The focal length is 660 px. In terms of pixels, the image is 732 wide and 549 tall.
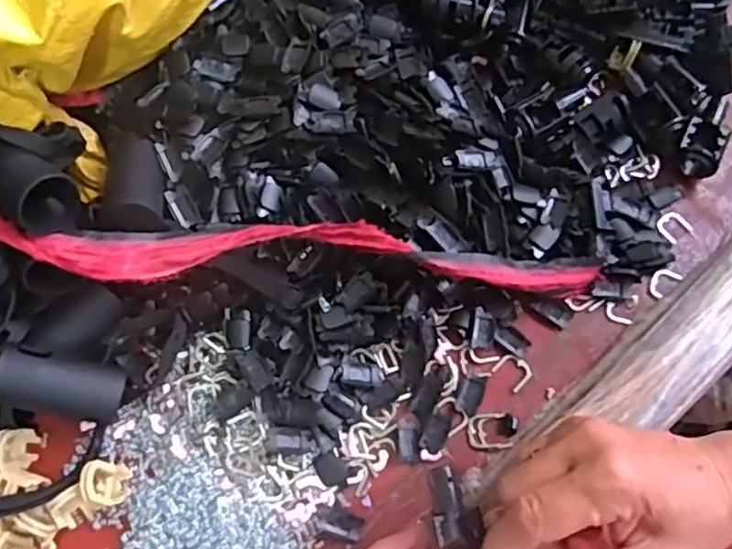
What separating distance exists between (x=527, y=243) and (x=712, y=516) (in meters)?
0.164

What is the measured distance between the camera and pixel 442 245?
0.368 m

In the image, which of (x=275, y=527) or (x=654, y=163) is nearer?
(x=275, y=527)

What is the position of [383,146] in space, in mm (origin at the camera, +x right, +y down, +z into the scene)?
(10, -72, 374)

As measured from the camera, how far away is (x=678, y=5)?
1.429ft

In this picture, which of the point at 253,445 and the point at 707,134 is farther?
the point at 707,134

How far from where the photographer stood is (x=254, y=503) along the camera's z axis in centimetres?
34.9

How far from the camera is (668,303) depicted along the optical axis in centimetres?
38.3

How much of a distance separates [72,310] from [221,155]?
118 mm

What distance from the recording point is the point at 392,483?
1.186ft

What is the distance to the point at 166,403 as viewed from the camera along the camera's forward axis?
1.212 ft

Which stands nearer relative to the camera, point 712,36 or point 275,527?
point 275,527

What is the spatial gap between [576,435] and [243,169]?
0.740 feet

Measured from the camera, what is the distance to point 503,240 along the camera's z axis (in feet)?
1.233

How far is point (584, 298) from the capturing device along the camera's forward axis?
0.388 meters

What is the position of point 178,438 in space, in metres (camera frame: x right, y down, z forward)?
(-0.101, 0.089, 0.361)

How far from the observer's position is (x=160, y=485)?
357 mm

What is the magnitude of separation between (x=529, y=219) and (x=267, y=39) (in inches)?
7.35

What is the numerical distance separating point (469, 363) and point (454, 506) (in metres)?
0.099

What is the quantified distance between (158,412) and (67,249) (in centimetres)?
10.3

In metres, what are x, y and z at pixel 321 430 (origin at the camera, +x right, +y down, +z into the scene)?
(-0.024, 0.084, 0.360)
